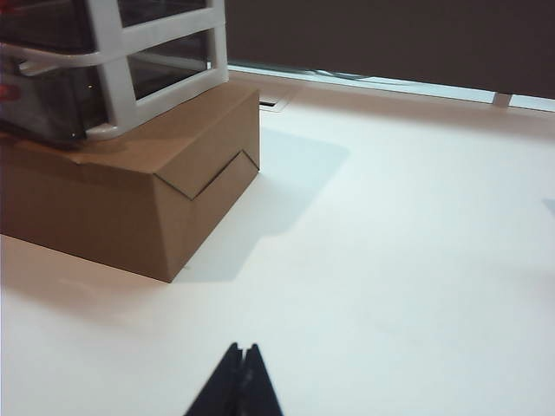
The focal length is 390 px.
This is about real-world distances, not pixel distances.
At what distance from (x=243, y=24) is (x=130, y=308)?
527mm

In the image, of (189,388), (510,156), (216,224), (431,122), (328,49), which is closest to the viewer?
(189,388)

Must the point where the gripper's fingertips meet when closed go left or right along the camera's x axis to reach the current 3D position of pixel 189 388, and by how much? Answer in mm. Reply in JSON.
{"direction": "left", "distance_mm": 43}

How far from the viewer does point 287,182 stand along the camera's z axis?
400 millimetres

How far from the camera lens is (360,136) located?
49.2cm

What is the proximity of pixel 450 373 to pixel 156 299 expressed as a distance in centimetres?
19.2

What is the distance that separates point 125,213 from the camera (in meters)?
0.258

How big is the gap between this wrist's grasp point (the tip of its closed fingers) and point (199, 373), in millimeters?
150

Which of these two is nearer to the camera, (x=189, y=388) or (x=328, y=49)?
(x=189, y=388)

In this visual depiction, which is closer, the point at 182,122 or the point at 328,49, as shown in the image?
the point at 182,122

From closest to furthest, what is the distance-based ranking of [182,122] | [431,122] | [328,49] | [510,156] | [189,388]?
[189,388], [182,122], [510,156], [431,122], [328,49]

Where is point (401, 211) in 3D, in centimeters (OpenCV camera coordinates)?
(11.0, 0.4, 36.5)

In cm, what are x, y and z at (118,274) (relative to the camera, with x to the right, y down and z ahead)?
(-12.0, 4.9, 28.9)

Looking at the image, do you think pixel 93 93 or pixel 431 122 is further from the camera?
pixel 431 122

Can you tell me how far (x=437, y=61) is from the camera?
0.587 metres

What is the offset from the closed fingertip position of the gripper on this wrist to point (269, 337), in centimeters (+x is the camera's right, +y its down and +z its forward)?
(0.1, 4.5, 15.3)

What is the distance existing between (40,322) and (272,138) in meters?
0.313

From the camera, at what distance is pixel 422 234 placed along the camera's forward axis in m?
0.338

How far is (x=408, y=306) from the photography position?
0.274 m

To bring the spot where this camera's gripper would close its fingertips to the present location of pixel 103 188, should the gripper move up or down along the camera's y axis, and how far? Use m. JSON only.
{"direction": "up", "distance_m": 0.049}

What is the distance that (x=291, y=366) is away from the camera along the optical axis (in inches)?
9.21

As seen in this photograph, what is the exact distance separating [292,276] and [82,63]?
193 millimetres

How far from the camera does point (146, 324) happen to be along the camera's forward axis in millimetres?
255

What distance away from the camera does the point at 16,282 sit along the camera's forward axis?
28.1cm

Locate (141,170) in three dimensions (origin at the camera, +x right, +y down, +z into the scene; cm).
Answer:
(-8.5, -2.2, 23.8)

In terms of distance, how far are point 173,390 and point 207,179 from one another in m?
0.149

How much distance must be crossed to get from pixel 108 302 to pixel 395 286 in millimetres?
201
